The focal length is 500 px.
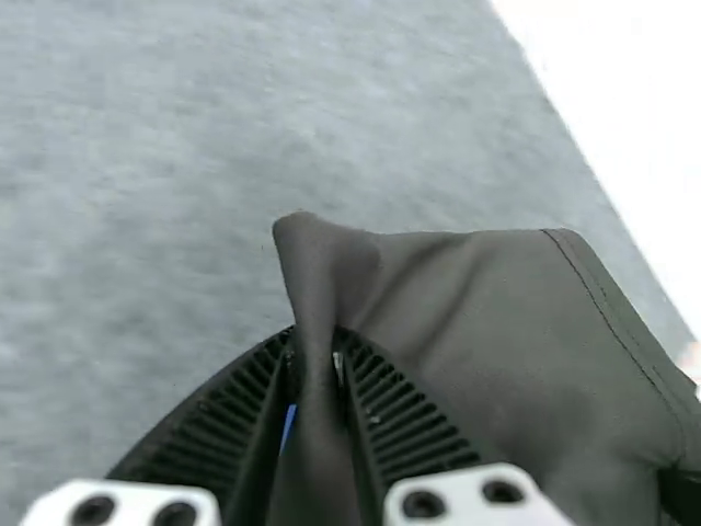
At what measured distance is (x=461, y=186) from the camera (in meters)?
0.347

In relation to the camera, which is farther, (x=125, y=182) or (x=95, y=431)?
(x=125, y=182)

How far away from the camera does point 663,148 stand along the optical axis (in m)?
0.398

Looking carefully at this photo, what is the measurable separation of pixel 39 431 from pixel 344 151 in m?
0.216

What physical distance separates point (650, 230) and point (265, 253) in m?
0.344

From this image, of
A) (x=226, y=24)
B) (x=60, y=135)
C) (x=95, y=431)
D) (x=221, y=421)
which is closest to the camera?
(x=221, y=421)

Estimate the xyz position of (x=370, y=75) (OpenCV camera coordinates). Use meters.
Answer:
(0.023, -0.127, 0.349)

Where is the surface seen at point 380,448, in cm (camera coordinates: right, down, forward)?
(0.8, 3.4, 8.8)

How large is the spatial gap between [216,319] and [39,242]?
0.085 meters

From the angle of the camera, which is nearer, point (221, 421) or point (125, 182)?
point (221, 421)

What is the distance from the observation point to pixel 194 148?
0.271 metres

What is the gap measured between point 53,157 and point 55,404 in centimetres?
11.5

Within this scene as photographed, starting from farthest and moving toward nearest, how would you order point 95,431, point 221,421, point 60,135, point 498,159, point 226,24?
1. point 498,159
2. point 226,24
3. point 60,135
4. point 95,431
5. point 221,421

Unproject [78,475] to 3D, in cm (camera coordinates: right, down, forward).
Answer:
(-10.4, 8.7, 20.0)

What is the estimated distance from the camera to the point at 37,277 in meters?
0.217

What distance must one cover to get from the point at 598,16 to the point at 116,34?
350 mm

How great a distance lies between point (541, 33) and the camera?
1.377ft

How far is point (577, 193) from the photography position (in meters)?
0.397

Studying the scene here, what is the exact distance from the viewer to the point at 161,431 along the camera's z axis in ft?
0.295

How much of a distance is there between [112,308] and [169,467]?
162mm

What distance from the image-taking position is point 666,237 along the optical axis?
0.420m

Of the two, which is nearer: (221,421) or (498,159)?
(221,421)

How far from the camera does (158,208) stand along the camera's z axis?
0.250 metres
